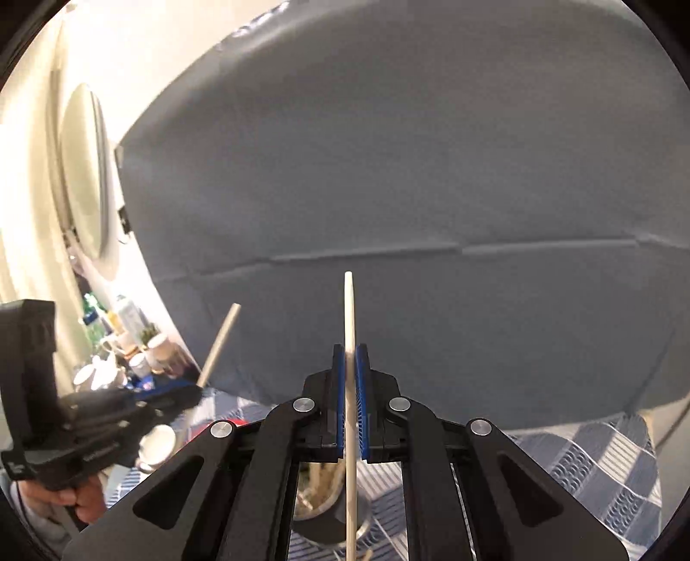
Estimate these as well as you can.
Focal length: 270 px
Input: I'm checking: the spot at pixel x=462, y=319 further than 0.1 meters from the camera?
Output: Yes.
Input: I'm checking: the spot at pixel x=227, y=245 further than 0.8 meters from the camera?
Output: No.
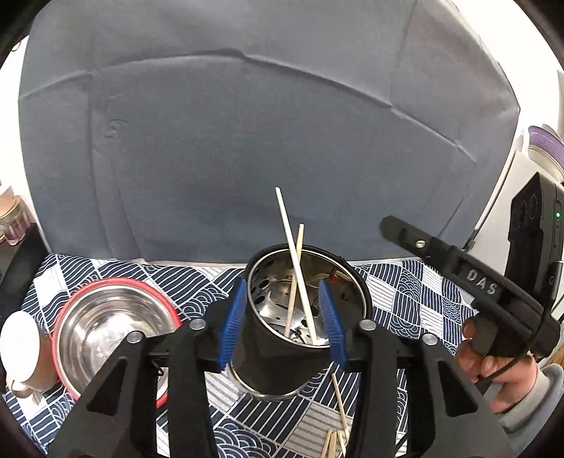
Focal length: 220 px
Input: I'm checking: the spot at pixel x=380, y=128 further than 0.4 meters from the camera?
Output: No.
Input: I'm checking: the spot at pixel x=139, y=156 further than 0.1 meters from the camera?
Output: Yes.
